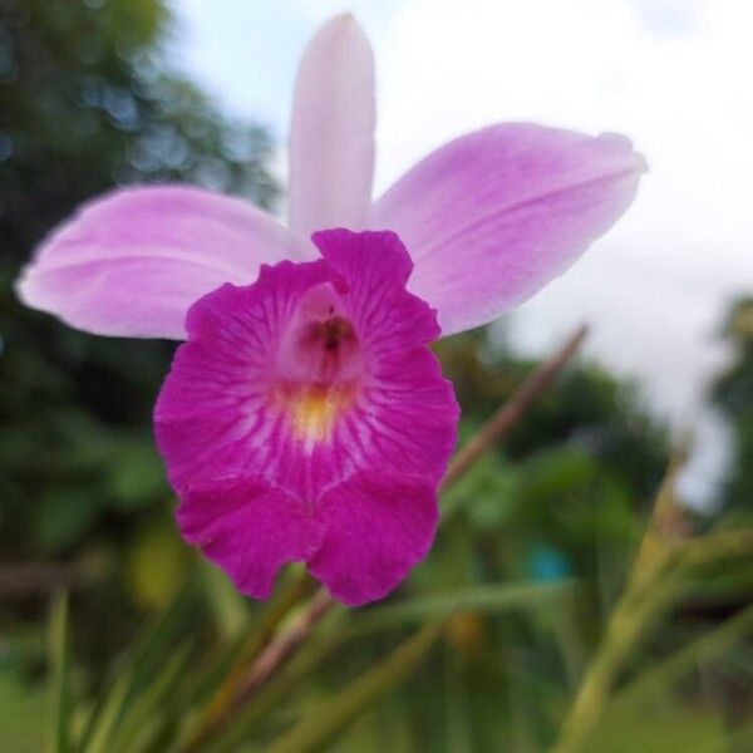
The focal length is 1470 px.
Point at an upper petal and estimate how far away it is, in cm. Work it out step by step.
Pixel: (149, 259)
Opposite edges: (19, 291), (280, 226)
Size in the image = √((280 - 19)² + (291 - 226)²) = 269 px
Actual size ≈ 2.9 cm
Depth = focal length · actual size / size in the image = 1470 · 2.9 / 269 = 15.8 cm
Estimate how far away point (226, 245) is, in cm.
15.7
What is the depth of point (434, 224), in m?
0.15
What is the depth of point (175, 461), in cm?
14.4
